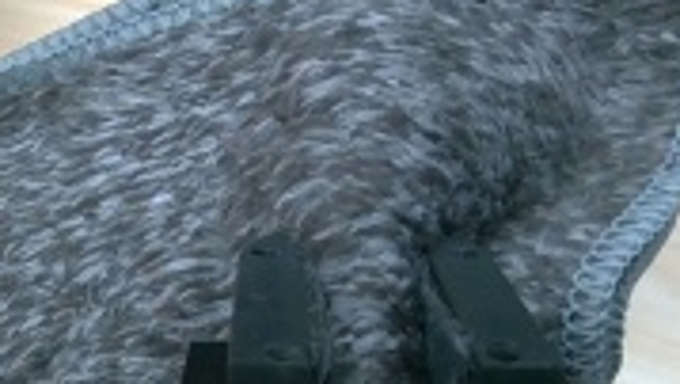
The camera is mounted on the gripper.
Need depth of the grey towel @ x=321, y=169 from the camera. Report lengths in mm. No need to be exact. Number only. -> 118
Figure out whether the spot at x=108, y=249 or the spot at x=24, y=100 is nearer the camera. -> spot at x=108, y=249
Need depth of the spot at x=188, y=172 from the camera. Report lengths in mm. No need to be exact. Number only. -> 141
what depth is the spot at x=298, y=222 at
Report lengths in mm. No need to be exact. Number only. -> 113
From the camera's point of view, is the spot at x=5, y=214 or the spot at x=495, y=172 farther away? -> spot at x=5, y=214
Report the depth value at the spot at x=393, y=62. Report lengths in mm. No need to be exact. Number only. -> 133
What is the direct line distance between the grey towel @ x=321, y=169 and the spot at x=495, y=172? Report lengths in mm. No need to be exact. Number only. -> 28
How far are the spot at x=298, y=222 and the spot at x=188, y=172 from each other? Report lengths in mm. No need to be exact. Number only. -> 35
